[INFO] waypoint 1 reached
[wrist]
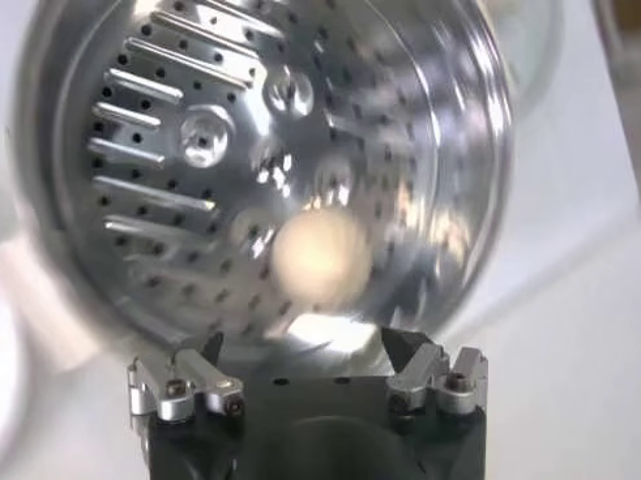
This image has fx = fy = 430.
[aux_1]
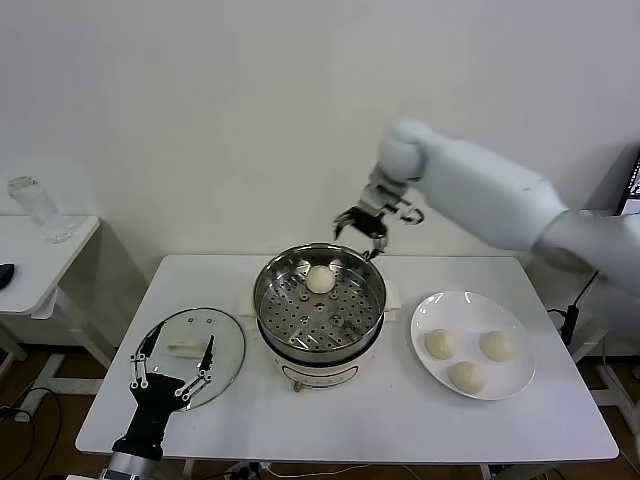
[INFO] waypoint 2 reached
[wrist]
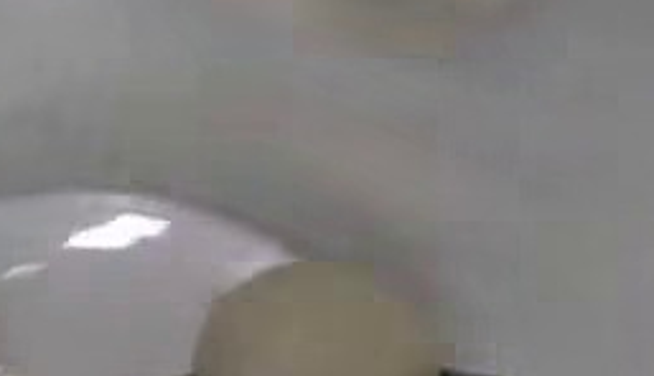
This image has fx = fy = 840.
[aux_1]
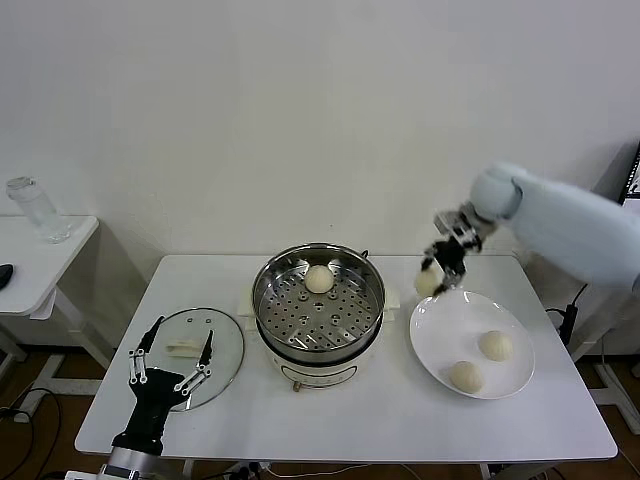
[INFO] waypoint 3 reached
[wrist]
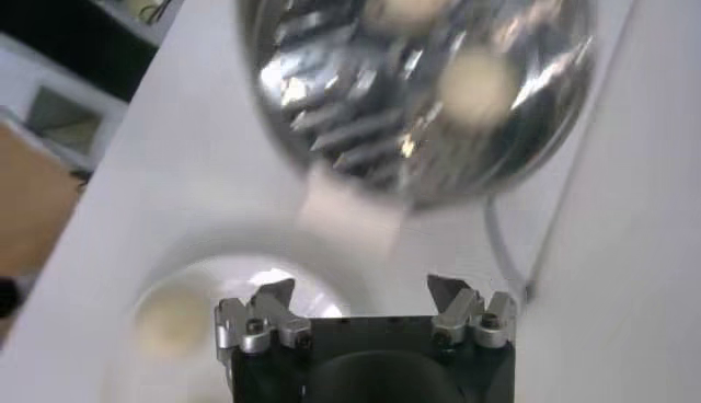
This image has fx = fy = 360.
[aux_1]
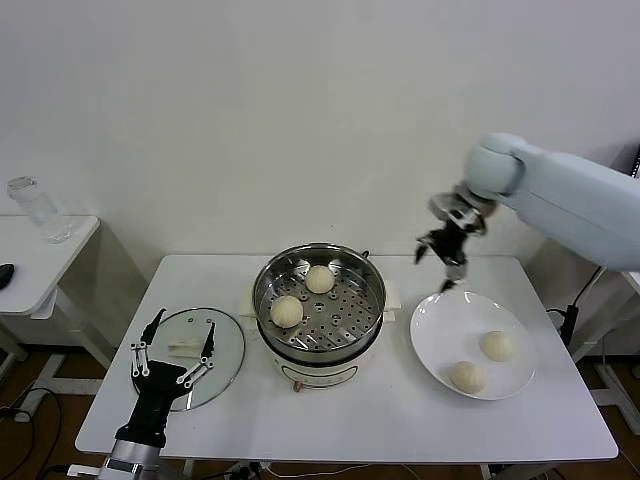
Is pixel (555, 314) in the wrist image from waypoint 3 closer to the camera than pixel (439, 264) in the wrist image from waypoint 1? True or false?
false
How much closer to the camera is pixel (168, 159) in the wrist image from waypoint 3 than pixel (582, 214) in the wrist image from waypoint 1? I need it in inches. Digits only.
7.1
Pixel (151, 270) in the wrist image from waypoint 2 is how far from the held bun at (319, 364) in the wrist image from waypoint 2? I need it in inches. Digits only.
5.7
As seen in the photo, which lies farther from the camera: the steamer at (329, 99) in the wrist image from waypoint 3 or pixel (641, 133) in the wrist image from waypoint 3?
pixel (641, 133) in the wrist image from waypoint 3
